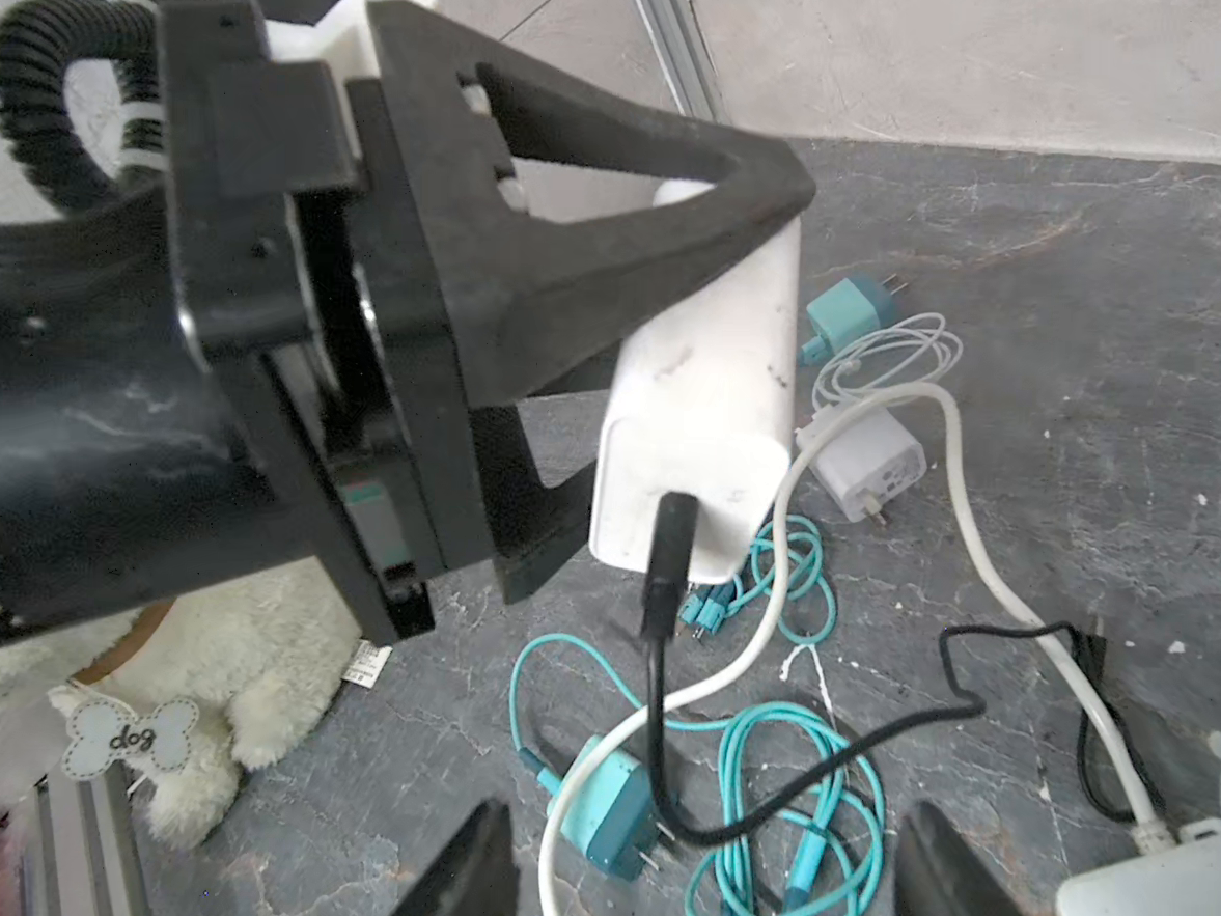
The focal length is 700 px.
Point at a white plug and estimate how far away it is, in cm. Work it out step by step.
Location: (870, 464)
Edge pixels: (834, 499), (907, 432)
Apparent size = sqrt((907 - 834)^2 + (499 - 432)^2) = 99 px
Actual size: about 5.1 cm
Depth = focal length * actual size / apparent size = 700 * 5.1 / 99 = 36.1 cm
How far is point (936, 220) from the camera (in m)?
0.497
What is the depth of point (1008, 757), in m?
0.281
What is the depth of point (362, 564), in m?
0.107
